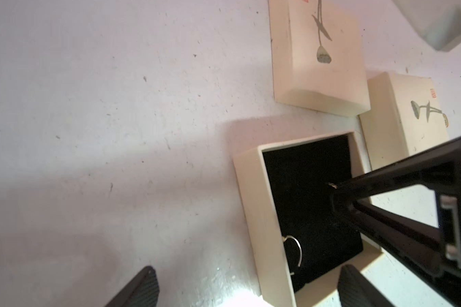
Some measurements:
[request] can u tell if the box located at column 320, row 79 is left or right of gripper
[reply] Right.
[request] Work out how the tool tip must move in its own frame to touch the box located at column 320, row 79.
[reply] Right 2.2 in, up 2.2 in, forward 4.5 in.
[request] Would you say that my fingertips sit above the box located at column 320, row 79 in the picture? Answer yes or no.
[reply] No.
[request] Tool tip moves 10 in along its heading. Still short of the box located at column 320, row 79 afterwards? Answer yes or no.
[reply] No.
